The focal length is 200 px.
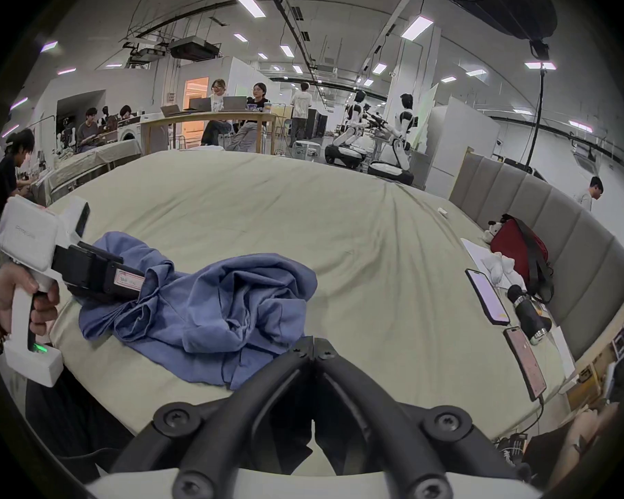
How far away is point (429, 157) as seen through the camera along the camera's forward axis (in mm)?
2593

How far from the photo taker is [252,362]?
0.157 metres

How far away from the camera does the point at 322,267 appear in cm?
30.5

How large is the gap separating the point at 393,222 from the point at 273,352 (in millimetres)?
462

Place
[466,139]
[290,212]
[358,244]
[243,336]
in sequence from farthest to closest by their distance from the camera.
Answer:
[466,139] > [290,212] > [358,244] > [243,336]

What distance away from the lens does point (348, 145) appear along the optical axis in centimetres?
360.5

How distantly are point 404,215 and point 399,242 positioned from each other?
0.210m

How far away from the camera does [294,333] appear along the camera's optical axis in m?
0.169

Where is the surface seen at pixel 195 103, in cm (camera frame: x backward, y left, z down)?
(-161.8, 138.7, -172.6)

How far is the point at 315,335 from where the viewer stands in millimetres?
208

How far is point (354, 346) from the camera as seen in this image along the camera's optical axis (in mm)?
203

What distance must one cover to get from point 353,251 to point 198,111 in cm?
242.3

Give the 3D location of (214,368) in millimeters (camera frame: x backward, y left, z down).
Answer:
(-146, 92, 110)

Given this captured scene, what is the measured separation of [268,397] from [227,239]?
30.3cm

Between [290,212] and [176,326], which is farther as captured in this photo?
[290,212]

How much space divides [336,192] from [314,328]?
50.3 cm

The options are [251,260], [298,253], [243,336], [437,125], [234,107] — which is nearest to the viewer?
[243,336]

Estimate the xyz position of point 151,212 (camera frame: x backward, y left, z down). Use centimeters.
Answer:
(-35.4, 37.5, -8.7)

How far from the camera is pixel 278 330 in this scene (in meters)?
0.164

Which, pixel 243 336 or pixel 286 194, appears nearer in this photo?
pixel 243 336

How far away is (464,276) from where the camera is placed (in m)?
0.351

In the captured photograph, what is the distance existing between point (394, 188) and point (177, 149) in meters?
1.401

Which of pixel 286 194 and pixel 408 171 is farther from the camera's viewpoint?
pixel 408 171
